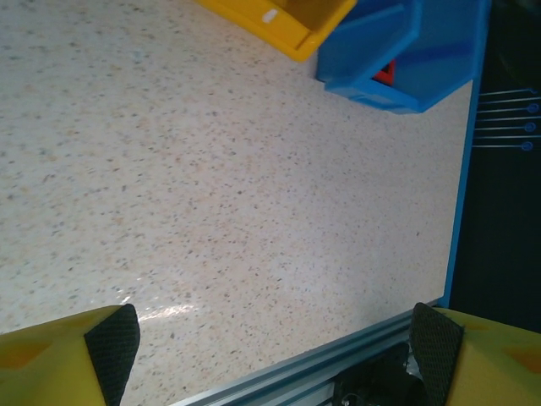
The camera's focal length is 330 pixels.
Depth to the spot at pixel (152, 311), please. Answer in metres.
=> 0.264 m, roughly.
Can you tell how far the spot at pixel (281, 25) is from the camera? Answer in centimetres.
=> Estimated at 26.8 cm.
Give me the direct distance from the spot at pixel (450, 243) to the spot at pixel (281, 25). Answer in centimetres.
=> About 58.8 cm.
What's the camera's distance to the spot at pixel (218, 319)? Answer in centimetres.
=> The spot at pixel (218, 319) sits about 30.7 cm away.
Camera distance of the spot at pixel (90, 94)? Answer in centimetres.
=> I'd estimate 21.7 cm.
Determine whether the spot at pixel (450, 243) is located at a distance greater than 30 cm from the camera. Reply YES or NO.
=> YES.
